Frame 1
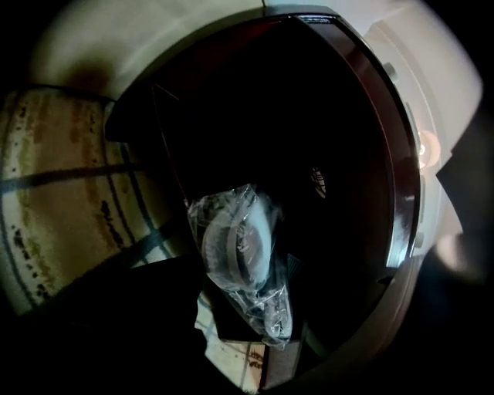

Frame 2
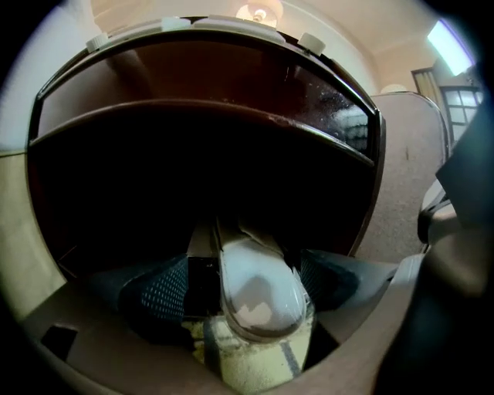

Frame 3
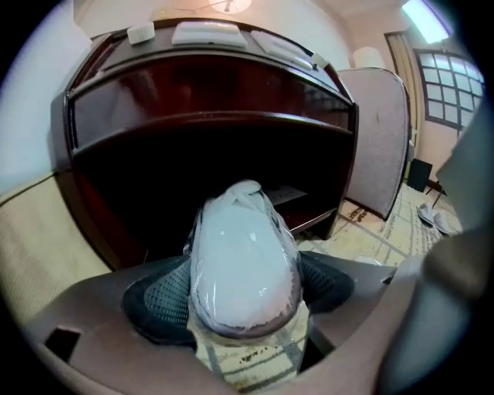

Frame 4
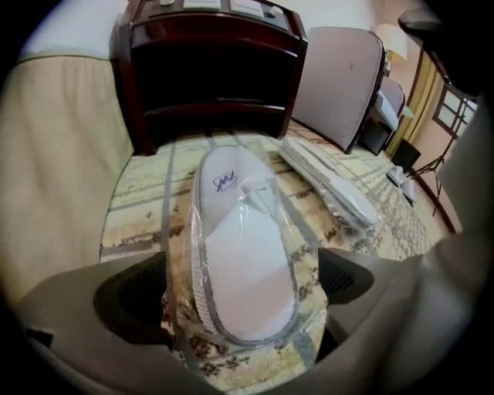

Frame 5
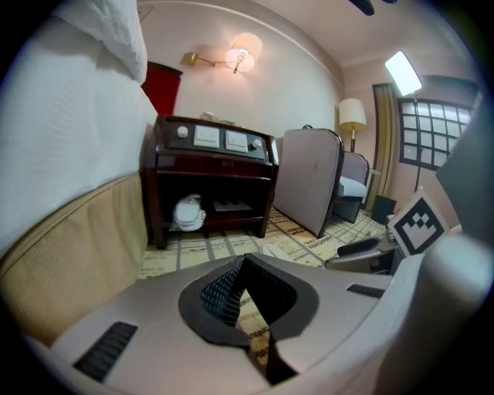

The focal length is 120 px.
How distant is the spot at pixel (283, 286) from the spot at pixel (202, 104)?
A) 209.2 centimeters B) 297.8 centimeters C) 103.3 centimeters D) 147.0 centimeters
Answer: C
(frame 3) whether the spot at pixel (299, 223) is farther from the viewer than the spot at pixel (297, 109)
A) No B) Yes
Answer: B
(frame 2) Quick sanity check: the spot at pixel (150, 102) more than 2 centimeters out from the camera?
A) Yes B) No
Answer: A
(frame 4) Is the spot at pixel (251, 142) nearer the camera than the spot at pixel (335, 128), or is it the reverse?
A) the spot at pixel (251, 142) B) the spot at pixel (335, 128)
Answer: A
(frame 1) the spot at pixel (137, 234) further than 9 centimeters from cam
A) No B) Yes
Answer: B
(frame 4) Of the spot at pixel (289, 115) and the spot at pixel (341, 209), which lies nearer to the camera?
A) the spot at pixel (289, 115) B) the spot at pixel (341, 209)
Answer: B
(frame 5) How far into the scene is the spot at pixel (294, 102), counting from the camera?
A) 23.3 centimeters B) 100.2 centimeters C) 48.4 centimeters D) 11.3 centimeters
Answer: B
